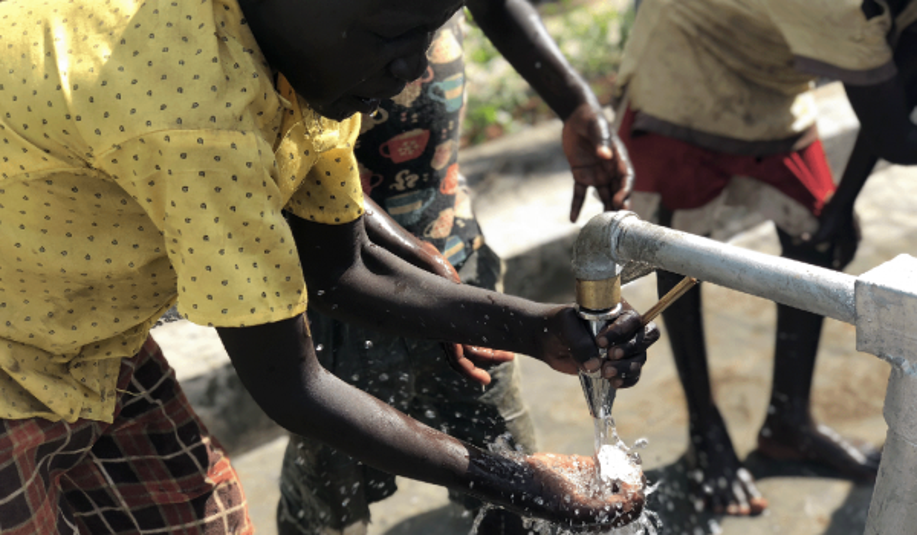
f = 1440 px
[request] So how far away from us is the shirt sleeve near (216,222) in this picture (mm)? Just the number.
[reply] 1288
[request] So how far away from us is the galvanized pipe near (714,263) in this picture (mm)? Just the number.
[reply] 1321
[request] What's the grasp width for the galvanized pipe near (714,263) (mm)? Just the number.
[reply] 37
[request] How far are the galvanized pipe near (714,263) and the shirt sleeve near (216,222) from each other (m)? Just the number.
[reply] 0.455
